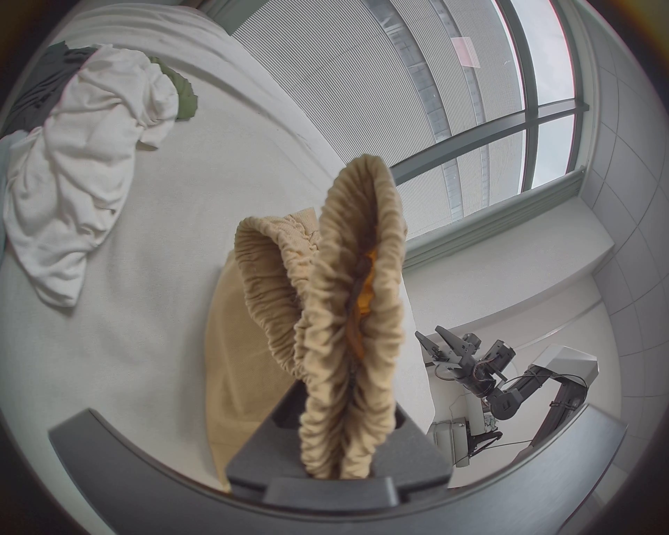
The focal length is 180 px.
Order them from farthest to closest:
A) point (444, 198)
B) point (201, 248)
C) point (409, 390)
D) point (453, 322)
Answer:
point (453, 322), point (444, 198), point (409, 390), point (201, 248)

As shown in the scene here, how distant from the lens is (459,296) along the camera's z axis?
1618 millimetres

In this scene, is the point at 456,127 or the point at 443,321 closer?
the point at 456,127

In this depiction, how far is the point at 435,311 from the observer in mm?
1710

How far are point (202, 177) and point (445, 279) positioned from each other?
6.833 ft

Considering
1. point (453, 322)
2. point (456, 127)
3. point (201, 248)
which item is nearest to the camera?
point (201, 248)

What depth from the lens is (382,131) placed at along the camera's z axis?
39.23 inches

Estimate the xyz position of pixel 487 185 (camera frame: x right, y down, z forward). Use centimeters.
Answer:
(137.0, -73.8, 121.4)

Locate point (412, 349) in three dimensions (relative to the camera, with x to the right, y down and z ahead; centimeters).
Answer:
(34.0, 35.7, 70.7)

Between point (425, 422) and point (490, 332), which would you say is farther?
point (490, 332)

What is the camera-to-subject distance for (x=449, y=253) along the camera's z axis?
1.739m

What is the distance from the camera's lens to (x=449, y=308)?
1644 millimetres

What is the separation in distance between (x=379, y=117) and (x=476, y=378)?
4.418ft

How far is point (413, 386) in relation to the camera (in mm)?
553

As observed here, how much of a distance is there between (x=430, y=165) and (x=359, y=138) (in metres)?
0.538

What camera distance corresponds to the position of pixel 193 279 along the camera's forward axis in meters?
0.144

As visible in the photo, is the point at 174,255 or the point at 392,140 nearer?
the point at 174,255

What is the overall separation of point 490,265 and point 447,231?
25.24 inches

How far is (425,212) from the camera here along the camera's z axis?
145.2cm

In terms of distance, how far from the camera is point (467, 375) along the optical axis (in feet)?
0.892

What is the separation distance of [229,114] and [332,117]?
914 mm

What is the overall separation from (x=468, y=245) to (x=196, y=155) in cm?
219.8

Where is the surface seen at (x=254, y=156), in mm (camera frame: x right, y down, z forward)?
(-145, -201, 279)
